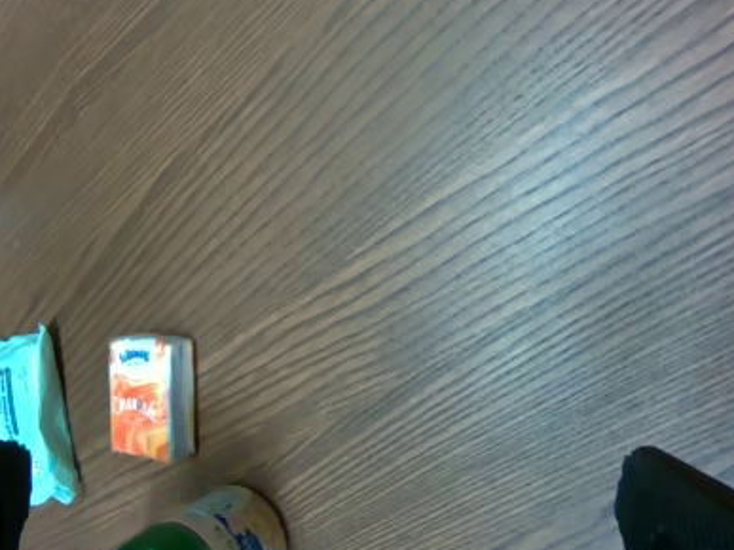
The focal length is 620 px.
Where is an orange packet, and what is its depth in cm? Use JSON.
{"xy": [152, 423], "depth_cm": 38.2}
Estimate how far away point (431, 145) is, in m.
0.317
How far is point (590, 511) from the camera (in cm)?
28.5
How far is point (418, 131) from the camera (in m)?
0.320
